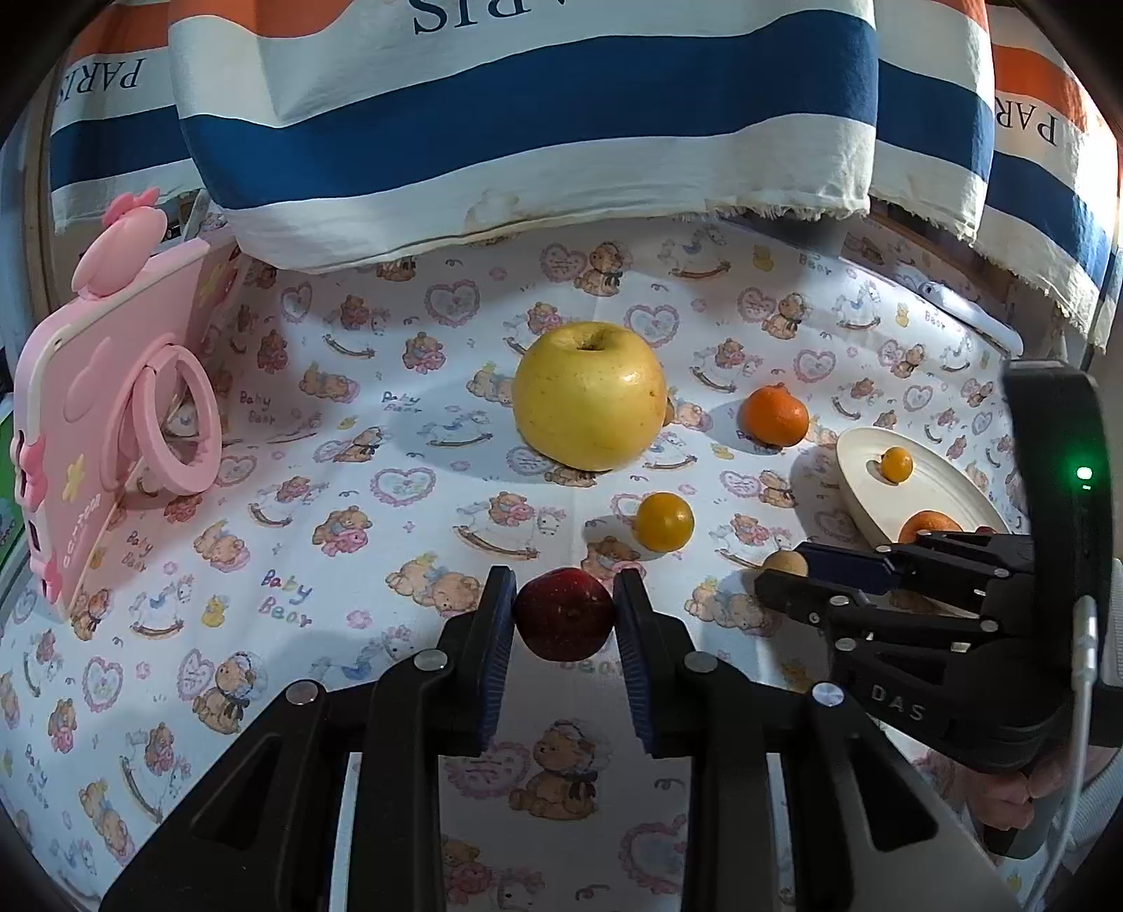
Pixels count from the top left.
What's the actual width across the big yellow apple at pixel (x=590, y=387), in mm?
roughly 81mm
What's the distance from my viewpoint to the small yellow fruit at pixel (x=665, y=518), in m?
roughly 0.192m
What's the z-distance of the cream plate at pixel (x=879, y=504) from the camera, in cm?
roughly 24.4cm
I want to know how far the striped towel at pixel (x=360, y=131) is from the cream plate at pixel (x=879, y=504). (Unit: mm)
roughly 401mm
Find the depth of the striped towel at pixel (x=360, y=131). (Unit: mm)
roughly 159mm
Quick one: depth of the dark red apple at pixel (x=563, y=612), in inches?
roughly 4.3in
